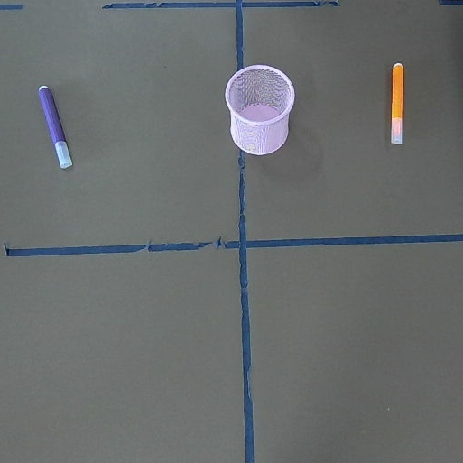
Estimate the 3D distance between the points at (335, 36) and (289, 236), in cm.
33.9
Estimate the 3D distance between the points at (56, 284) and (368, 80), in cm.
53.0
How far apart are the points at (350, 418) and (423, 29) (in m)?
0.596
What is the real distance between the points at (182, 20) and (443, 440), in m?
0.699
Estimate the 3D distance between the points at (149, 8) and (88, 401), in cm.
58.3
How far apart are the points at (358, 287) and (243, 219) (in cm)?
17.9
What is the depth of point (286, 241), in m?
0.838
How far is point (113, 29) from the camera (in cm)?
96.4
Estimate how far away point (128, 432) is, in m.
0.732
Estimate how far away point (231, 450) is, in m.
0.728
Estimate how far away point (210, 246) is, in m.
0.829
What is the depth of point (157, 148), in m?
0.889
